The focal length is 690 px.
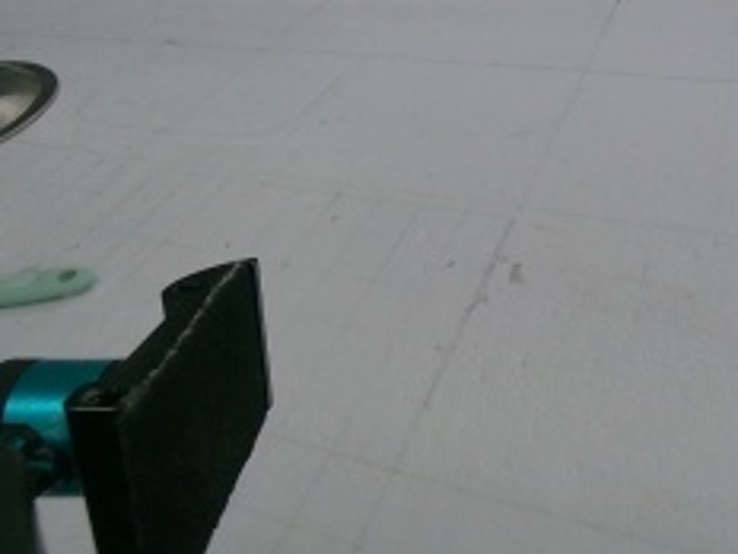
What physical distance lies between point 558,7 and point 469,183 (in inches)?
7.76

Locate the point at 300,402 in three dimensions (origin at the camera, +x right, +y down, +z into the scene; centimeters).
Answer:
(-2.1, 4.0, 22.2)

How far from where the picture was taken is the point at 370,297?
0.827 feet

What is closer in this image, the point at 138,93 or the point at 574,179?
the point at 574,179

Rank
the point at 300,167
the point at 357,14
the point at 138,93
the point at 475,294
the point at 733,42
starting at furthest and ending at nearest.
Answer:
the point at 357,14 → the point at 138,93 → the point at 733,42 → the point at 300,167 → the point at 475,294

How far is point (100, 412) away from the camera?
67 millimetres

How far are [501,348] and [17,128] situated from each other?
31.5cm

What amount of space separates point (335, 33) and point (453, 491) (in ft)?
1.10

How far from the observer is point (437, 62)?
0.39m

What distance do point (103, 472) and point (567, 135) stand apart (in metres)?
0.28

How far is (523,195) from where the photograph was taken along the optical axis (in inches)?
11.12

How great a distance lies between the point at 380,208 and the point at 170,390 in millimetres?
222

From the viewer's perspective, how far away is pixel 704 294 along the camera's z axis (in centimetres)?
22.4

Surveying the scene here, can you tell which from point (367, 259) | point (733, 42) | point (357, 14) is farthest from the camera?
point (357, 14)

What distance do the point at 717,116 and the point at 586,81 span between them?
0.07 meters

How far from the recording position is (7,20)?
55.9cm

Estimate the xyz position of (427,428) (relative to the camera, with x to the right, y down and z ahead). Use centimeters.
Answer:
(1.8, 4.5, 20.5)

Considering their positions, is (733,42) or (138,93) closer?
(733,42)

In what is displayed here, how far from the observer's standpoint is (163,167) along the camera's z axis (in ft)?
1.14

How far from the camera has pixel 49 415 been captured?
77 millimetres

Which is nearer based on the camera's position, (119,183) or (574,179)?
(574,179)

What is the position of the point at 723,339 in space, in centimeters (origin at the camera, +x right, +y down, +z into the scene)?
(11.3, 2.0, 20.9)

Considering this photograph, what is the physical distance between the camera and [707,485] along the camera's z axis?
175 millimetres
